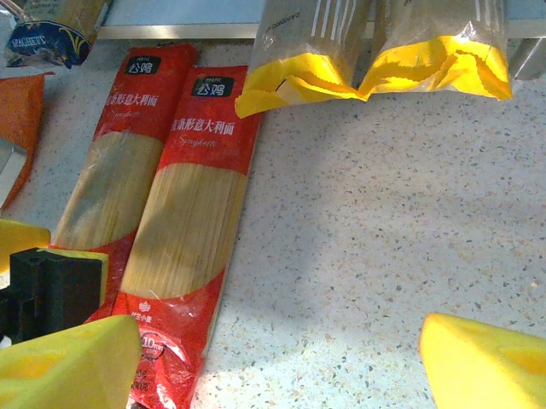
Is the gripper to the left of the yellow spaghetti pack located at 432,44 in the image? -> yes
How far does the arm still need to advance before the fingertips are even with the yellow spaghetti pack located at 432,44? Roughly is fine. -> roughly 13 cm
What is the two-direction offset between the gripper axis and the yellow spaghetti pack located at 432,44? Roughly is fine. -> 8 cm right / 7 cm up
